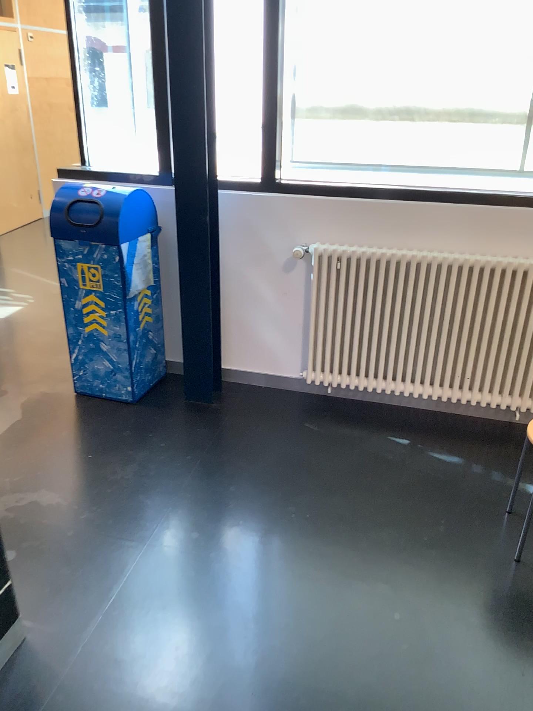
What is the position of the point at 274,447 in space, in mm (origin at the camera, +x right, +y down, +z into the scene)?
(44, 464, 2760)

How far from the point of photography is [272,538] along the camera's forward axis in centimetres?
220

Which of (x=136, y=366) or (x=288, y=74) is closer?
(x=288, y=74)

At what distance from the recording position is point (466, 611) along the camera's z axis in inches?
75.6

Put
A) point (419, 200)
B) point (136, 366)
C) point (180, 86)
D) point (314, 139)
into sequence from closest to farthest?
1. point (180, 86)
2. point (419, 200)
3. point (314, 139)
4. point (136, 366)

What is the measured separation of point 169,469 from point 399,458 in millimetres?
1039

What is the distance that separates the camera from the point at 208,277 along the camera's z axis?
2857 millimetres

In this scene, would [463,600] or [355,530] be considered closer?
[463,600]

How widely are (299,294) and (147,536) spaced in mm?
1419

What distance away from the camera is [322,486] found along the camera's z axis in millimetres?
2496

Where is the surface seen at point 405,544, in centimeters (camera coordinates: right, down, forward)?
(52, 73, 219)

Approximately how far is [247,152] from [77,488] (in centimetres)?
174

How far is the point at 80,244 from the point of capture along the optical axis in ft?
9.17

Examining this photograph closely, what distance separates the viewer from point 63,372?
3.38 metres

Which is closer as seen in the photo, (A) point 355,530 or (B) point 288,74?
(A) point 355,530

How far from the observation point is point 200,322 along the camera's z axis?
9.63 feet

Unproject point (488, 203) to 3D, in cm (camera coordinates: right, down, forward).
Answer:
(100, -65, 265)

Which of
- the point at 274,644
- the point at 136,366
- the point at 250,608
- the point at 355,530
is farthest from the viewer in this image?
the point at 136,366

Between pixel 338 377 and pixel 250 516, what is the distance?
104 cm

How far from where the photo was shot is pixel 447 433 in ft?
9.53

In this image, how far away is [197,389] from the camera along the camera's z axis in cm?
307

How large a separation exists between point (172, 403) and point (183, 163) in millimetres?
1215

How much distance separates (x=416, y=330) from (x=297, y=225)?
781 mm
